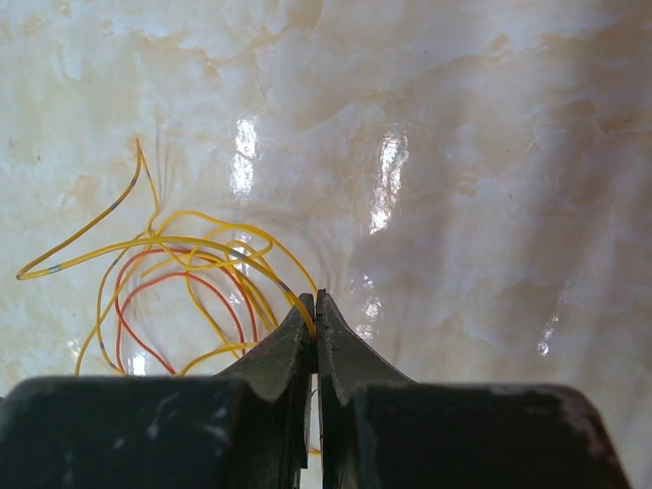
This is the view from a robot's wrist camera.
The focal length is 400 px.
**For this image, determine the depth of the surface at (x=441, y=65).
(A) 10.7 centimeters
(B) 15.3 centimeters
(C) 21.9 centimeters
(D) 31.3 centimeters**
B

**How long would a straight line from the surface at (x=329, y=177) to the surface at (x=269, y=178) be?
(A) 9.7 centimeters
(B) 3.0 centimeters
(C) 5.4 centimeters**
B

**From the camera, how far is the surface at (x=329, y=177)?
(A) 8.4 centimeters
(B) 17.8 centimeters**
B

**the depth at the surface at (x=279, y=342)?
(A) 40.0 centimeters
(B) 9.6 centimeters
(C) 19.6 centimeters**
B

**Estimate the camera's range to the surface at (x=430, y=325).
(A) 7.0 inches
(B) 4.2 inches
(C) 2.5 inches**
A

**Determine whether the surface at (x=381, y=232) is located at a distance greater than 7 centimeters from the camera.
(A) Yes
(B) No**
A

